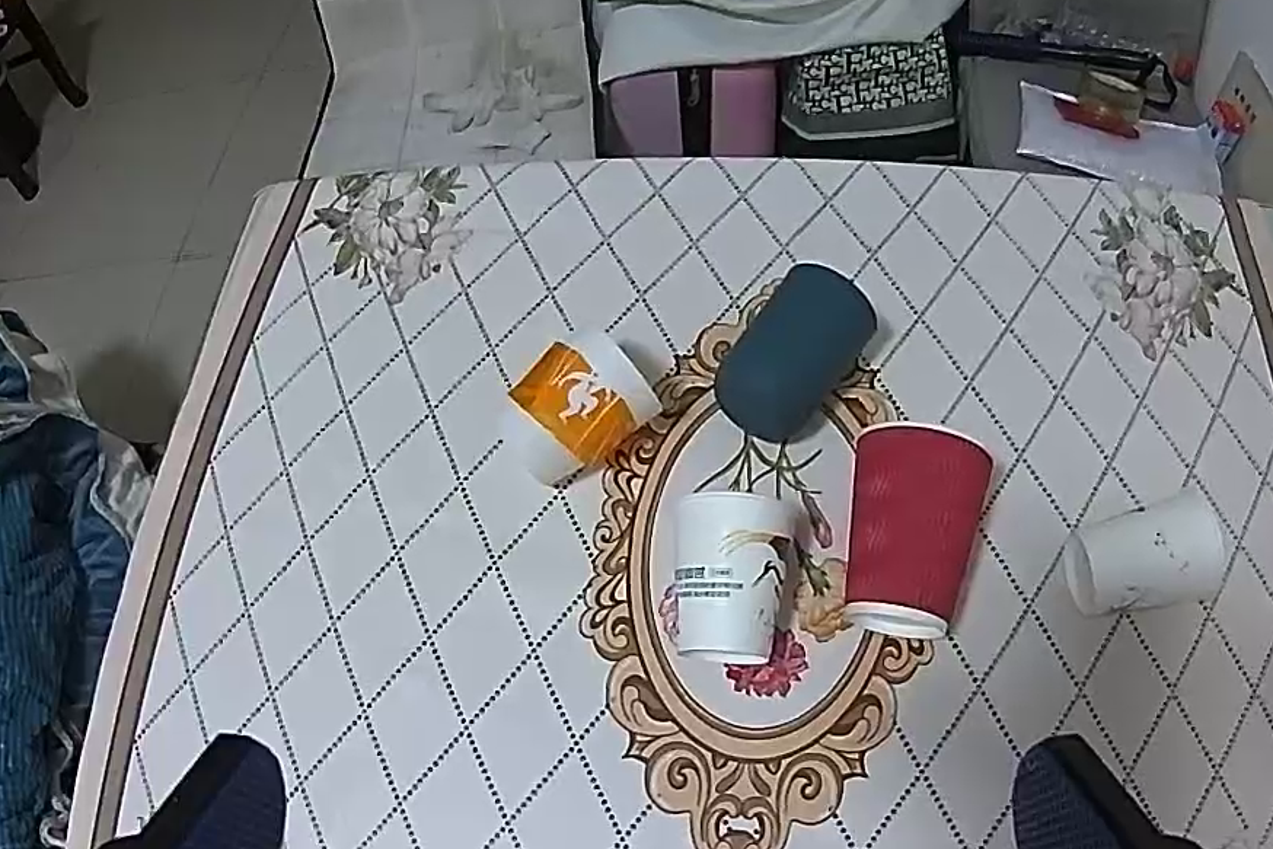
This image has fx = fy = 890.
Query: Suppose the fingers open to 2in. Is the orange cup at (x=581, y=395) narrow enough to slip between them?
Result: no
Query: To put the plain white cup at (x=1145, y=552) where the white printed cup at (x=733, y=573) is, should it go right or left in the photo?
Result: left
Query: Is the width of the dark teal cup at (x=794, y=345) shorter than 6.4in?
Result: yes
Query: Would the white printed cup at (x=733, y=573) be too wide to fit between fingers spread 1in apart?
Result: yes
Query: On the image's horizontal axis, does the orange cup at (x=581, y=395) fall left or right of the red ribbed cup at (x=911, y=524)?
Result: left
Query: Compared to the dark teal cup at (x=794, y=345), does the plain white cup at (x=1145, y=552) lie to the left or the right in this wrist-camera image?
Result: right
